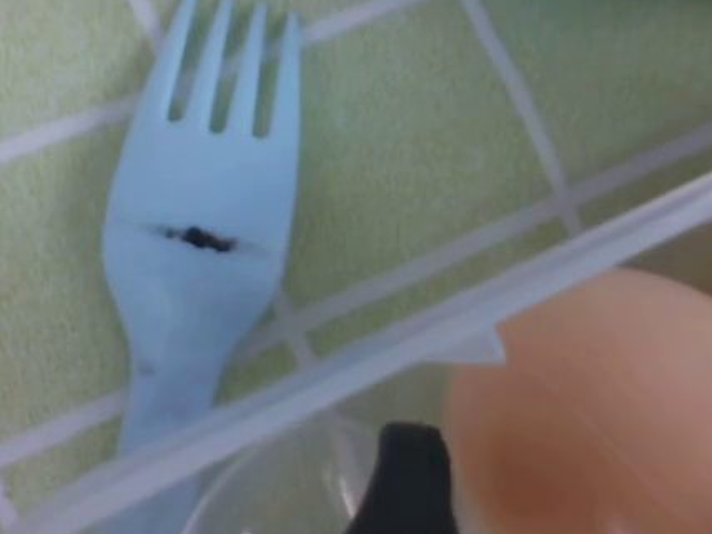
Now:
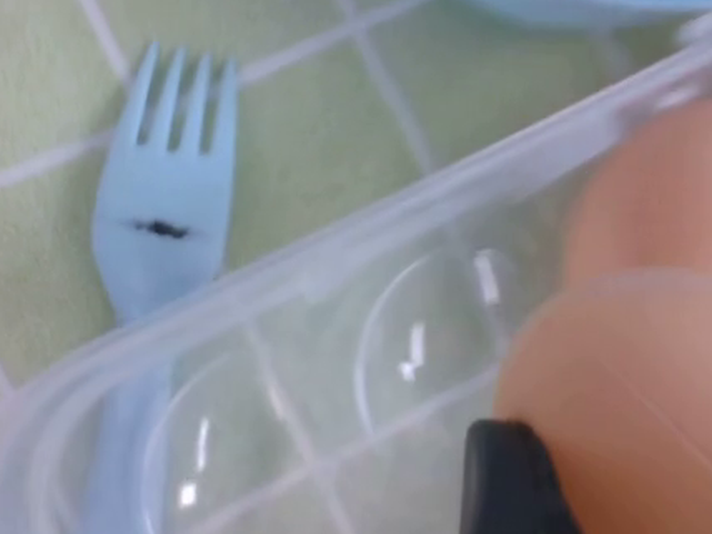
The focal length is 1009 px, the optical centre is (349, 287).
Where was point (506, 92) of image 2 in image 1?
[653, 67]
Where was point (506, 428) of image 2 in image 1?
on the gripper
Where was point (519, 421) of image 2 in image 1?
on the gripper
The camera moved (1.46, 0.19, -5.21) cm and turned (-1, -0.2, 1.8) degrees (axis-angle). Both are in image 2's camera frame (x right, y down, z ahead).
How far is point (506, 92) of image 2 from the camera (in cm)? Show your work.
Match in image 1: (653, 67)
Lens distortion: small
Corrected for the turn = (653, 67) rotated by (1, 0.2, -1.8) degrees = (651, 39)
Parallax in x = 651 − 506 = 145 px
Pixels from centre = 651 − 349 = 302 px
Depth = (focal length × move right − pixels from centre × move ahead) / parallax = (1009 × 1.46 − 302 × (-5.21)) / 145 = (1473.14 − (-1573.42)) / 145 = 3046.56 / 145 = 21.0 cm
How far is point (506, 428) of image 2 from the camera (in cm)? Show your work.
Match in image 1: it moves with the camera, so can't triangulate
Depth by eye ≈ 11.5 cm
